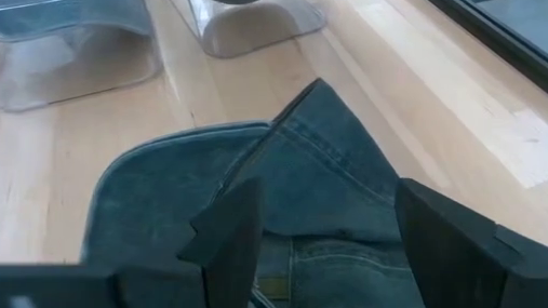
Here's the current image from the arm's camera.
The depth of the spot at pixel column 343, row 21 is 39.8 cm.
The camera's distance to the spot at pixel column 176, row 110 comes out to 31.4 cm.
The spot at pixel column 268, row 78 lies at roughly 33.8 cm from the camera.
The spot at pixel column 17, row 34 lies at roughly 26.7 cm from the camera.
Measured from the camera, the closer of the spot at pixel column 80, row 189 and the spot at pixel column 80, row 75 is the spot at pixel column 80, row 189.
